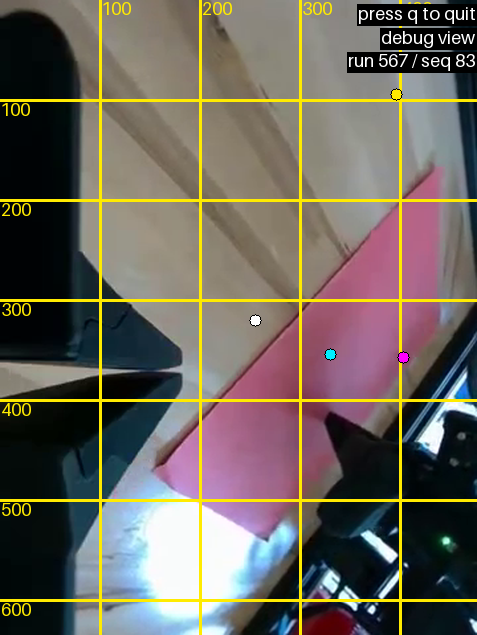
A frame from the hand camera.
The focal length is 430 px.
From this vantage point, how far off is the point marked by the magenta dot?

Maybe 460 mm.

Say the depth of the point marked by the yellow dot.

The depth is 258 mm.

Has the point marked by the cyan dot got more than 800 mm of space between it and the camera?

No.

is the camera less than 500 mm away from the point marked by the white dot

Yes.

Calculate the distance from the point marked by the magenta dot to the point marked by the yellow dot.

Just about 281 mm.

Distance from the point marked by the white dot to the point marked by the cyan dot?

The distance is about 107 mm.

